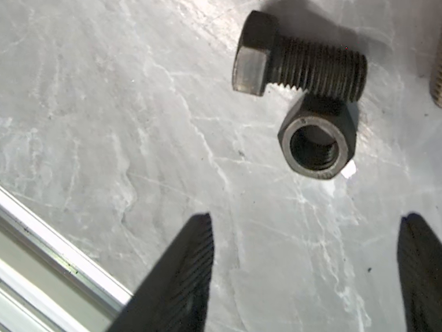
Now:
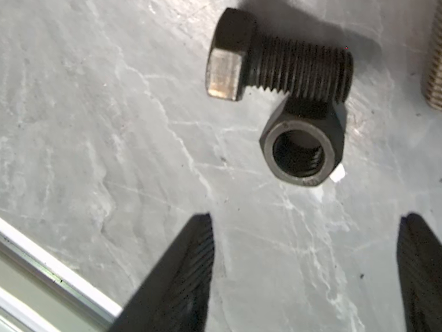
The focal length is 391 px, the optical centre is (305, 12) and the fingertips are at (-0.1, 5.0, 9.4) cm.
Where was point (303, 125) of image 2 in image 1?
[320, 121]
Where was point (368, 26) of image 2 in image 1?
[380, 30]
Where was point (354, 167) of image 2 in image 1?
[365, 164]
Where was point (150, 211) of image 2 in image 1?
[170, 202]
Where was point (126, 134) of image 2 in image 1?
[151, 128]
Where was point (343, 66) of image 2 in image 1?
[358, 67]
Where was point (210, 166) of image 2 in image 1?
[228, 159]
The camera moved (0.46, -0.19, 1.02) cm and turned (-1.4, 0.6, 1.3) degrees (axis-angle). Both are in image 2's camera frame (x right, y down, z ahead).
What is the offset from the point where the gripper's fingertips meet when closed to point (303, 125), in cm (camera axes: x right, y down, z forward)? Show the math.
In image 1: (320, 121)
Lens distortion: small
With the camera's turn undone = (320, 121) rotated by (1.4, -0.6, -1.3) degrees = (318, 110)
Shift in x = 318 - 303 = 15 px
Pixels from centre = 318 - 305 = 13 px
Depth = (focal length * move right - pixels from centre * move ahead) / shift = (391 * 0.46 - 13 * 1.02) / 15 = (179.86 - 13.26) / 15 = 166.6 / 15 = 11.1 cm
Right of the camera ≈ 0.0 cm
Down from the camera ≈ 3.0 cm
Offset = (right, down, depth) - fingertips = (0.0, 3.0, 11.1) - (-0.1, 5.0, 9.4) = (0.1, -2.0, 1.7) cm
Between the fingers? no
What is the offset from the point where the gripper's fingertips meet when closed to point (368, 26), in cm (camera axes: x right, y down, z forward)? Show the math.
In image 1: (380, 30)
Lens distortion: small
With the camera's turn undone = (380, 30) rotated by (1.4, -0.6, -1.3) degrees = (376, 19)
Shift in x = 376 - 368 = 8 px, too small to triangulate
Depth ≈ 11.8 cm
Right of the camera = (x - centre x) * depth / focal length = (368 - 305) * 11.8 / 391 = 1.9 cm
Down from the camera = (y - centre y) * depth / focal length = (26 - 12) * 11.8 / 391 = 0.4 cm
Offset = (right, down, depth) - fingertips = (1.9, 0.4, 11.8) - (-0.1, 5.0, 9.4) = (2.0, -4.6, 2.4) cm
Between the fingers? no
